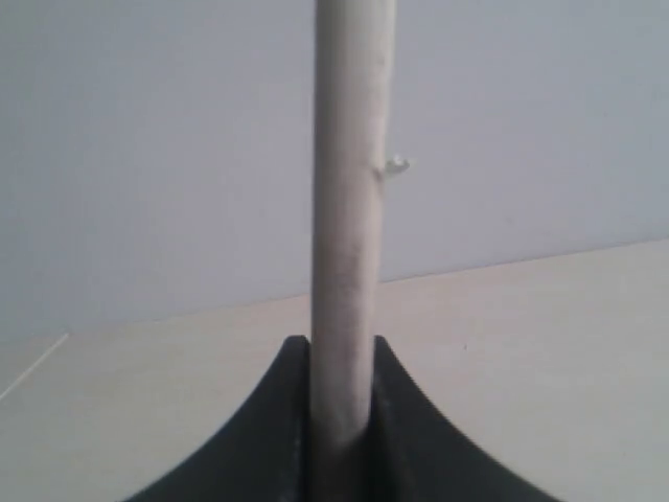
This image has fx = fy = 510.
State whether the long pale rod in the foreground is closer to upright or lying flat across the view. Closer to upright
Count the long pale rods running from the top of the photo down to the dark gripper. One
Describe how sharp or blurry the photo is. Soft and somewhat blurry
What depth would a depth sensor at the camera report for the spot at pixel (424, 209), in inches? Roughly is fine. 20
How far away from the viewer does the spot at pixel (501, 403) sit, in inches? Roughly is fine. 14
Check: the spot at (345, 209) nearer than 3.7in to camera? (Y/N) Y
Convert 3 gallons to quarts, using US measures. 12 quarts
